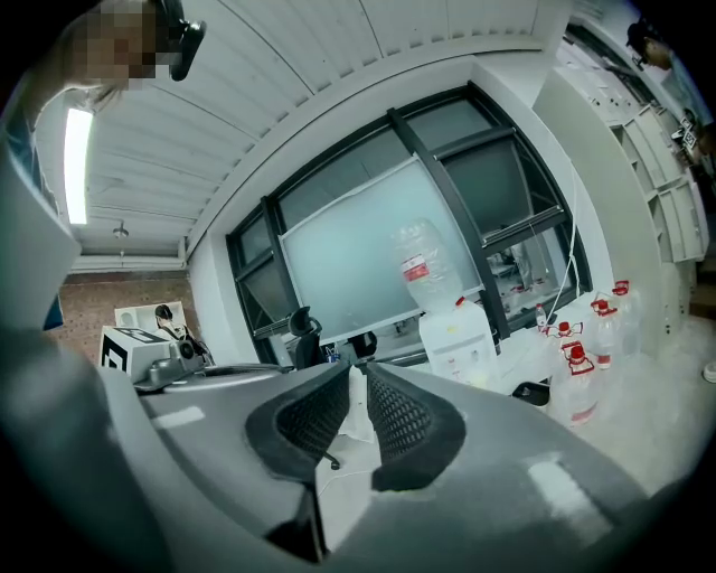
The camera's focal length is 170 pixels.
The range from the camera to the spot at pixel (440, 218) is 1.19 metres.
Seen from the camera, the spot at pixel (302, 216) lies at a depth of 1.70 metres.
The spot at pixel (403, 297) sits 1.34 metres from the camera.
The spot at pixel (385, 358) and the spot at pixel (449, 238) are 1.22 metres apart.
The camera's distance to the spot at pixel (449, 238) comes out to 1.17 metres.
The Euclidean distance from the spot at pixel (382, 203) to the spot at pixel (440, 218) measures 0.49 metres.
